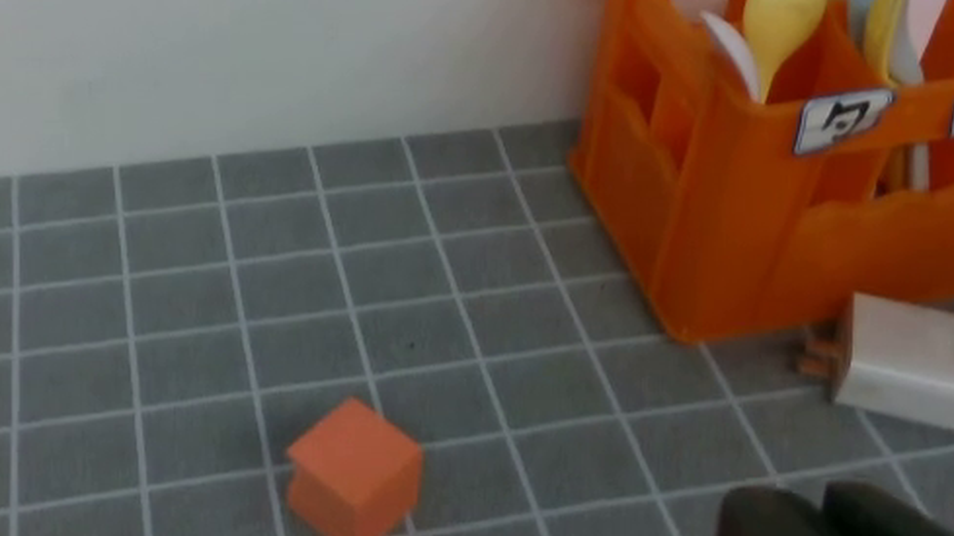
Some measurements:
the orange cube aperture needed (centimeters) = 5.4
the orange cutlery holder observed depth (centimeters) = 48.8
the white block depth (from camera) (centimeters) = 48.9
